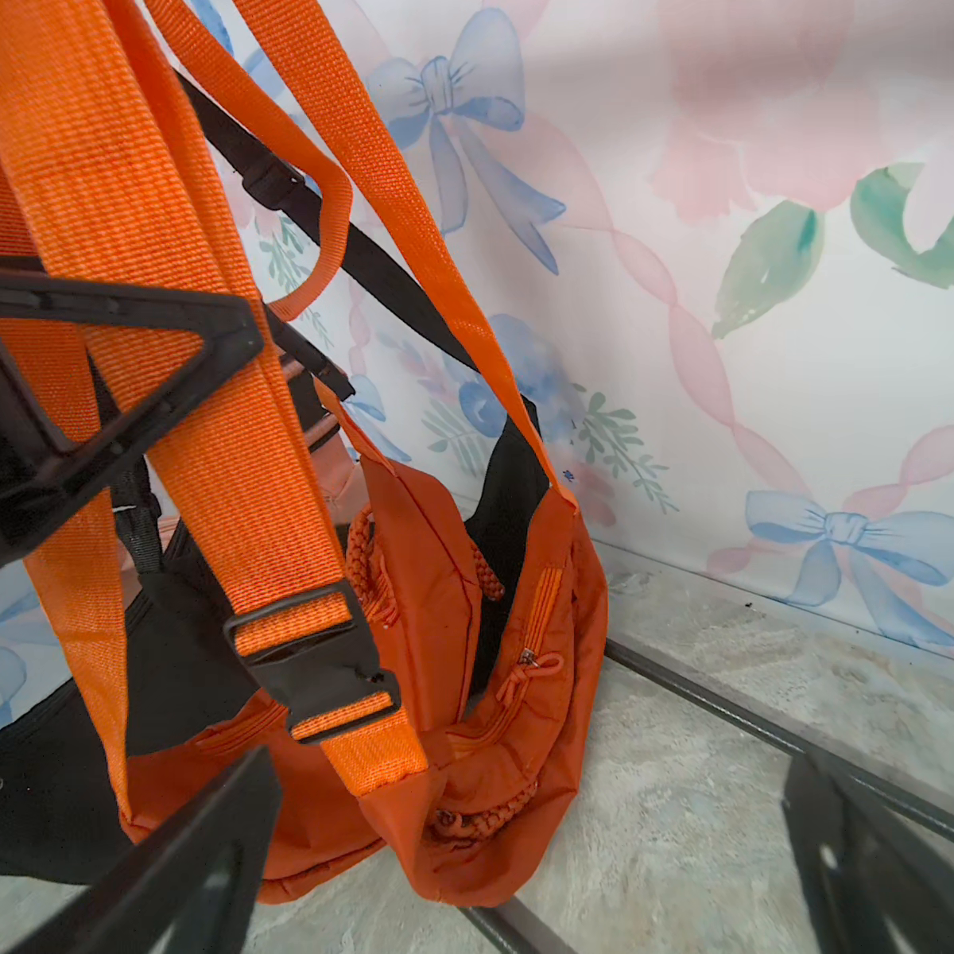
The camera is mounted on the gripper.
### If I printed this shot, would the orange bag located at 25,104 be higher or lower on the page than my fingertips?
higher

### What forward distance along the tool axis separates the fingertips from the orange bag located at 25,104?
90 mm

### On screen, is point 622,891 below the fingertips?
yes

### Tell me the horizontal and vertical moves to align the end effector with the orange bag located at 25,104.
left 126 mm and up 106 mm

